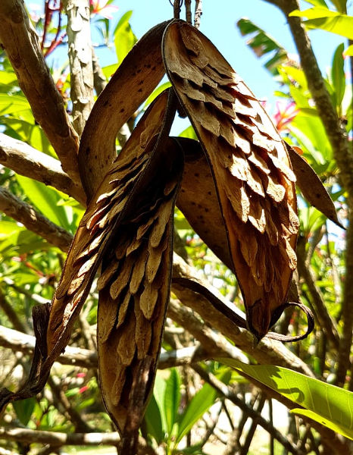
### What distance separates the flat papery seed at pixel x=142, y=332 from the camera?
It's 39.3 centimetres away.

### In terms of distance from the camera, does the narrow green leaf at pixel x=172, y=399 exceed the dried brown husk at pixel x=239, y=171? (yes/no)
Yes

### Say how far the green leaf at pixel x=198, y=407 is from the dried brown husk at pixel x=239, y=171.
Roughly 47.7 centimetres.

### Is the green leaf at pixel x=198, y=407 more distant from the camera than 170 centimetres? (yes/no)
No

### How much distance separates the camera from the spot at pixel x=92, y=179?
Roughly 49.7 centimetres from the viewpoint.

